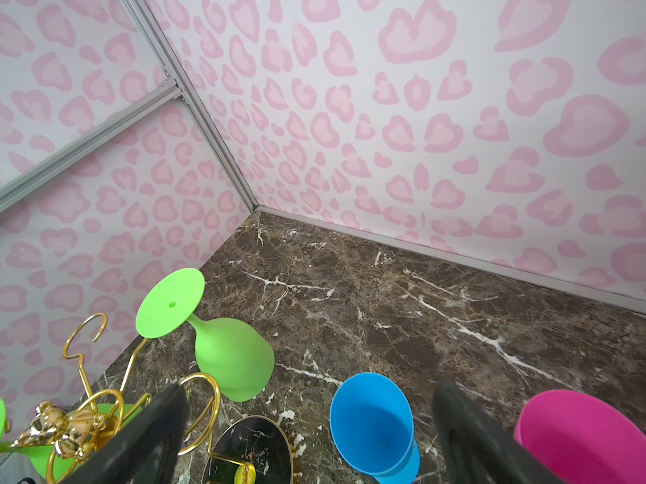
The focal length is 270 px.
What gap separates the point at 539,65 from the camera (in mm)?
324

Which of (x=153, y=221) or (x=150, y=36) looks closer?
(x=150, y=36)

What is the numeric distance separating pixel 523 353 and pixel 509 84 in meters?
0.351

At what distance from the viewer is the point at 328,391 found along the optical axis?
46.3 cm

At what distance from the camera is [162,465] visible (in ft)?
0.260

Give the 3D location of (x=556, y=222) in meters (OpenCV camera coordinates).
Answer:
(0.350, -0.027, 0.429)

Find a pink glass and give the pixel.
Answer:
(589,436)

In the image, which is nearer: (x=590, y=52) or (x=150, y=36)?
(x=590, y=52)

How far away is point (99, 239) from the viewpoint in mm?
642

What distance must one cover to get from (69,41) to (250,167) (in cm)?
45.0

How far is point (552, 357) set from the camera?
405mm

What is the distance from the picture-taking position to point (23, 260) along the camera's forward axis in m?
0.542

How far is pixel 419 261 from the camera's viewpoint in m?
0.578

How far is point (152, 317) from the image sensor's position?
25.8cm

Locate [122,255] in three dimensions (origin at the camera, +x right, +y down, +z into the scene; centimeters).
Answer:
(-53.2, 3.4, 68.8)

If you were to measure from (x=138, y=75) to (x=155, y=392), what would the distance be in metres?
0.688

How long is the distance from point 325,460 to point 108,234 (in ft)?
2.238

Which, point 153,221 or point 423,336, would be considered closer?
point 423,336
